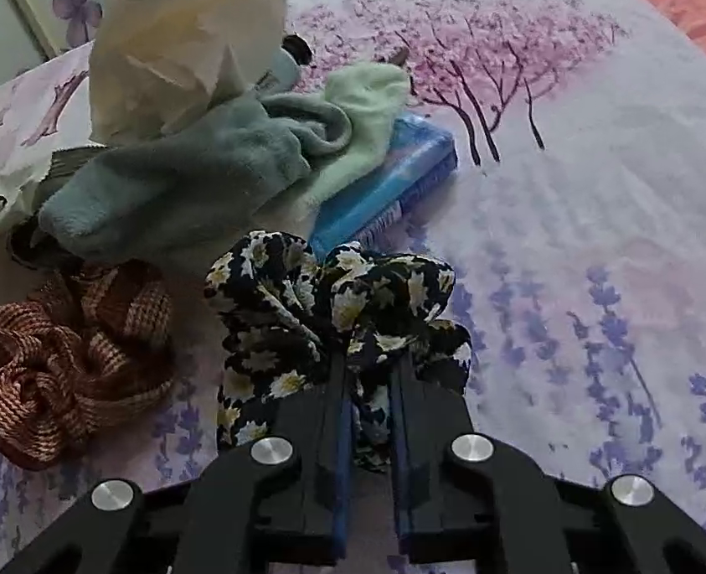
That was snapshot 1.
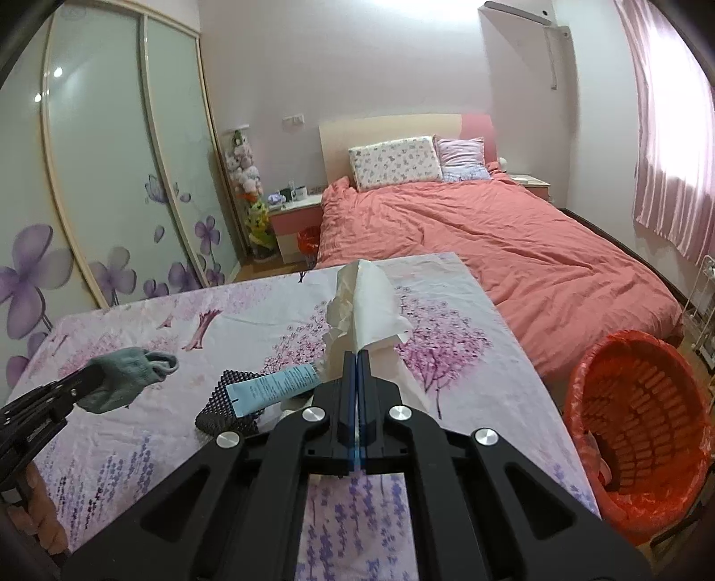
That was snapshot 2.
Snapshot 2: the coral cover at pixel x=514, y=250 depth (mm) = 983
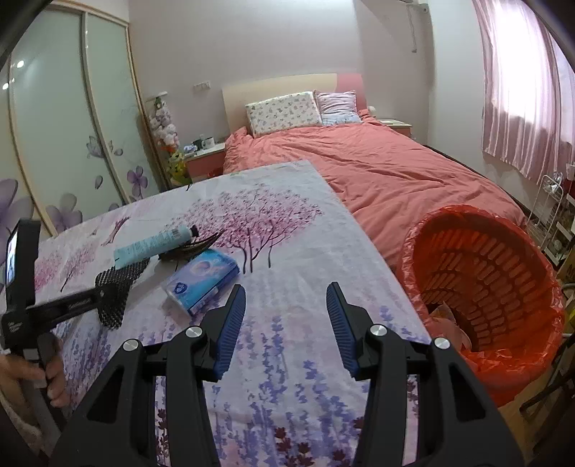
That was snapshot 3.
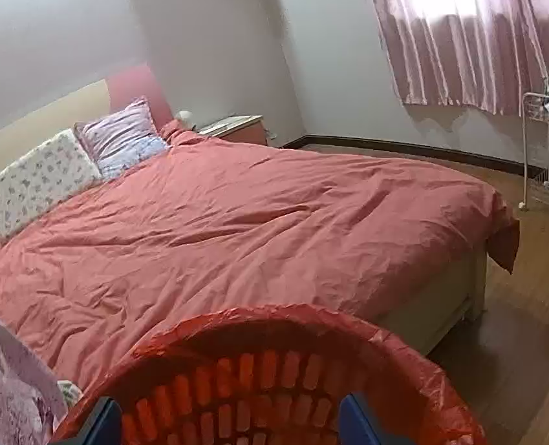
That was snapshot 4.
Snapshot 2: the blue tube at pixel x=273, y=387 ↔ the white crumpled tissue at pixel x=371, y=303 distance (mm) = 155
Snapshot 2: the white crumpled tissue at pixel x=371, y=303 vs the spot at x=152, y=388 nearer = white crumpled tissue at pixel x=371, y=303
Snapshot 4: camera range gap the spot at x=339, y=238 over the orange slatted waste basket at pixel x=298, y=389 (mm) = 551
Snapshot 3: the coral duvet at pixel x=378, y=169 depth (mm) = 1038
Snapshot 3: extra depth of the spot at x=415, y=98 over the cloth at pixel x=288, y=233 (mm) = 1847
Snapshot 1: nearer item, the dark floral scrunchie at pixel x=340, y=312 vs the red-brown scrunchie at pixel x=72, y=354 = dark floral scrunchie
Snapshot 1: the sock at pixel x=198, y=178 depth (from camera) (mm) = 150
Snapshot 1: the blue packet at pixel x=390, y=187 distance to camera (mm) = 174
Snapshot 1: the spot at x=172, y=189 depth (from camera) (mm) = 151
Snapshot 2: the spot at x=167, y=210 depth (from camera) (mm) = 1301
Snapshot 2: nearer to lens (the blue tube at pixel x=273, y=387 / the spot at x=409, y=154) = blue tube at pixel x=273, y=387
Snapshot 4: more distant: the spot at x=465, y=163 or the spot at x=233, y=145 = spot at x=465, y=163
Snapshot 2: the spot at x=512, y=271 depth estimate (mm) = 858
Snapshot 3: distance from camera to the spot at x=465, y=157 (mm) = 1911
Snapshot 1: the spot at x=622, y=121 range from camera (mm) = 189
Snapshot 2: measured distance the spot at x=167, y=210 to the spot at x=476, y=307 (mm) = 1678
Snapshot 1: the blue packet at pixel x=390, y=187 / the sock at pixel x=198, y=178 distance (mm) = 65
